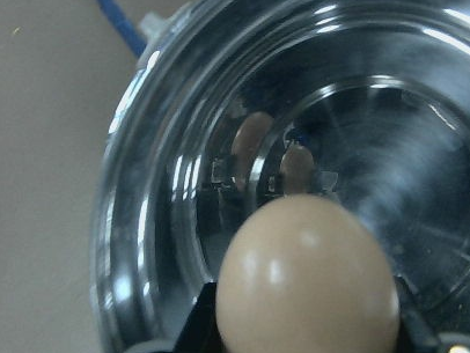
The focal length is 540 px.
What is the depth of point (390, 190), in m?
0.282
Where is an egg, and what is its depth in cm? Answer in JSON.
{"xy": [308, 309], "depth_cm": 12.6}
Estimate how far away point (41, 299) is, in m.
0.323
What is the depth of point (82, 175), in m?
0.320
